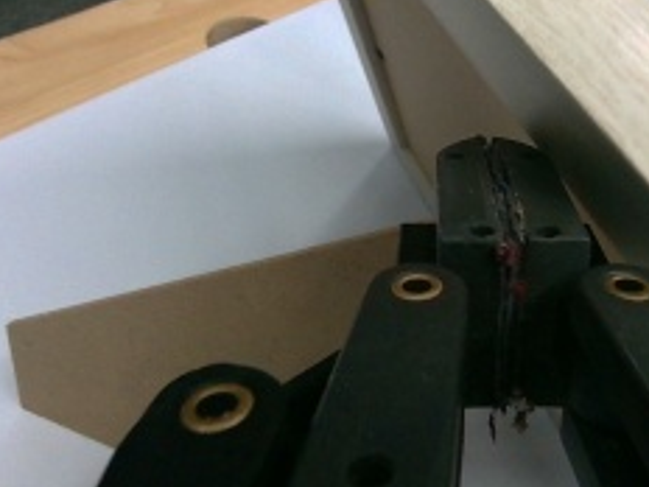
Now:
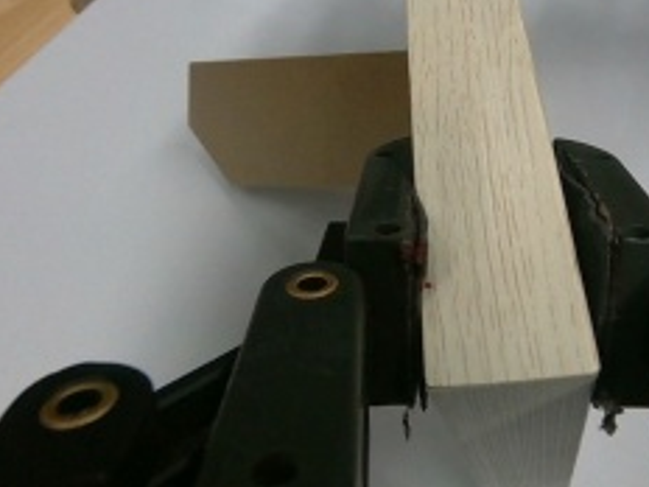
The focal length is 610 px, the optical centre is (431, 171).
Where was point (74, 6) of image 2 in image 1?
[208, 39]
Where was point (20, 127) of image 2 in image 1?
[93, 148]
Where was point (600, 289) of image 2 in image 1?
on the gripper
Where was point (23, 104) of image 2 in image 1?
[108, 125]
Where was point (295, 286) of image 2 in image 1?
on the gripper
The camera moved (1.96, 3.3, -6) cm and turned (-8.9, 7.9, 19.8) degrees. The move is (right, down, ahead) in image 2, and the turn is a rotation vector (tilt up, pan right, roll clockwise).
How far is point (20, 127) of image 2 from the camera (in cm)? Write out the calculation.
Same point in image 1: (93, 148)
Lens distortion: small
Without the rotation = (93, 148) rotated by (8.9, -7.9, -19.8) degrees = (-30, 191)
Parallax in y = 191 − 127 = 64 px
Pixels from centre = 191 − 171 = 20 px
Depth = (focal length × move down − pixels from centre × move ahead) ÷ parallax = (610 × 3.3 − 20 × (-6)) ÷ 64 = (2013 − (-120)) ÷ 64 = 2133 ÷ 64 = 33.3 cm
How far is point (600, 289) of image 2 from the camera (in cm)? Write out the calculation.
Same point in image 1: it moves with the camera, so can't triangulate
Estimated depth ≈ 8.1 cm
